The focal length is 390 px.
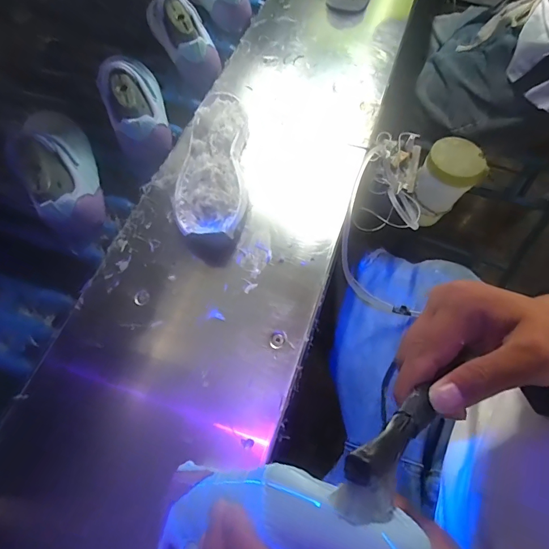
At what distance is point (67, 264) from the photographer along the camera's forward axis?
48.6 centimetres

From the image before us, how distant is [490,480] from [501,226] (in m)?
1.067

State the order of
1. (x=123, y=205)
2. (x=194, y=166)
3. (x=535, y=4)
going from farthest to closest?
(x=535, y=4)
(x=123, y=205)
(x=194, y=166)

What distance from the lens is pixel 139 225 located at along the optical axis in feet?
1.529

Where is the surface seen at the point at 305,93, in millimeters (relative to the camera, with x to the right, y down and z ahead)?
(43, -252, 530)

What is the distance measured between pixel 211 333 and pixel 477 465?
0.857ft

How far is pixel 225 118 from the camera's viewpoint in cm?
48.1

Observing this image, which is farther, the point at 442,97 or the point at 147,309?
the point at 442,97

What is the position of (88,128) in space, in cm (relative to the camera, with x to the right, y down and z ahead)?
(-26.8, -21.2, 58.0)

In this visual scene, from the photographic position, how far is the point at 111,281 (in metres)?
0.437

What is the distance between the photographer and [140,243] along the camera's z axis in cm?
45.5

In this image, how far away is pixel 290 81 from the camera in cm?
54.2

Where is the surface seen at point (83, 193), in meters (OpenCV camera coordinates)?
(-0.222, -0.096, 0.474)

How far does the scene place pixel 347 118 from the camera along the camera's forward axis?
0.510m

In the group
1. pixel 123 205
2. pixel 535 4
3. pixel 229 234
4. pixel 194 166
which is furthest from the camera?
pixel 535 4

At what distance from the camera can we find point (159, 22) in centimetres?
57.1

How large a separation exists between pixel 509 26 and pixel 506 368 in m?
0.729

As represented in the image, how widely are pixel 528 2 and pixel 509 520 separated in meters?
0.770

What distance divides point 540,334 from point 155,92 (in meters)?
0.540

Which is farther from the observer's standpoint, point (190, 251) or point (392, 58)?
point (392, 58)

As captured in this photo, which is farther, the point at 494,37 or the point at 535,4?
the point at 494,37

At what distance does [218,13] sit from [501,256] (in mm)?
923

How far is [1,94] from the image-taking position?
618 mm
